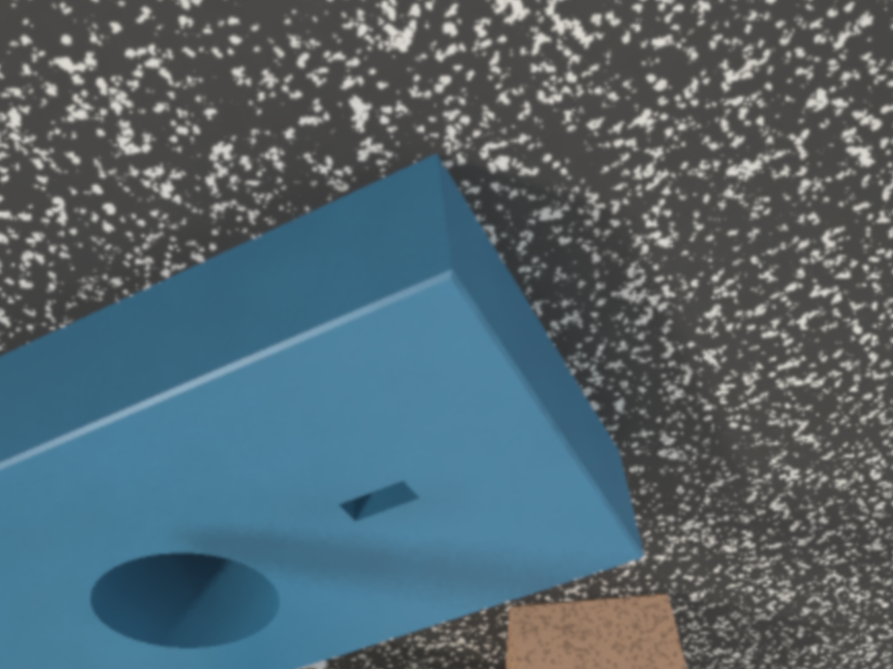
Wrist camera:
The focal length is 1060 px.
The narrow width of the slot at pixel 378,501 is 0.4cm.
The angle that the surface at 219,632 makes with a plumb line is 1°.
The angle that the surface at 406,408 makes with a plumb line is 90°.
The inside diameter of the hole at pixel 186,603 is 2.5cm.
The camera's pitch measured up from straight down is 46°.
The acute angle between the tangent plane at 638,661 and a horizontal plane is 90°.
